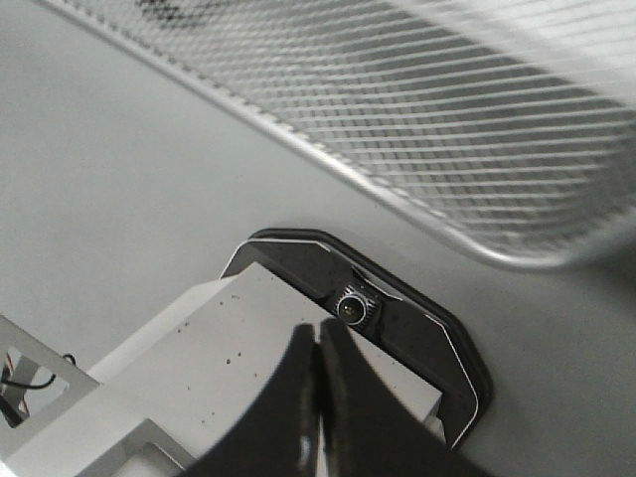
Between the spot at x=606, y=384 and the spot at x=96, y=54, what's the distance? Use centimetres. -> Straight line: 130.2 cm.
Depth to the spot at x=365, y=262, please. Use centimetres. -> It's about 97.2 cm away.
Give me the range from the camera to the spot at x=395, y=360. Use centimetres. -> Its depth is about 82.5 cm.
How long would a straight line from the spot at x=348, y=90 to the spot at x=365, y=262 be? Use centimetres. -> ~81.9 cm
